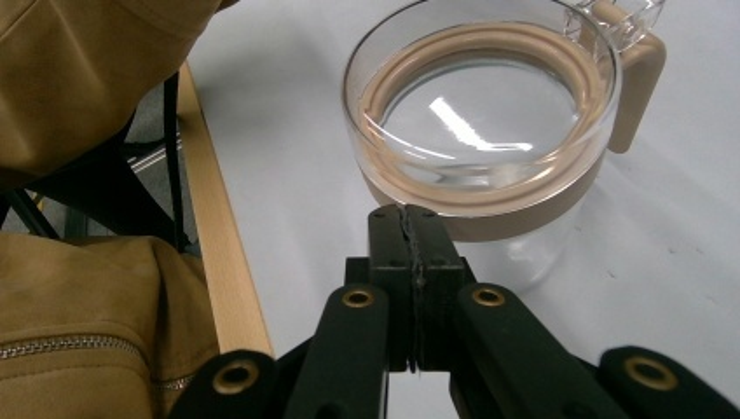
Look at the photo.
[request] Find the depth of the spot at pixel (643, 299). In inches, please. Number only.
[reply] 6.4
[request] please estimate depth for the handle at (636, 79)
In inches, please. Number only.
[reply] 5.2
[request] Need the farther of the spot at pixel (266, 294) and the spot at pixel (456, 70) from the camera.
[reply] spot at pixel (266, 294)
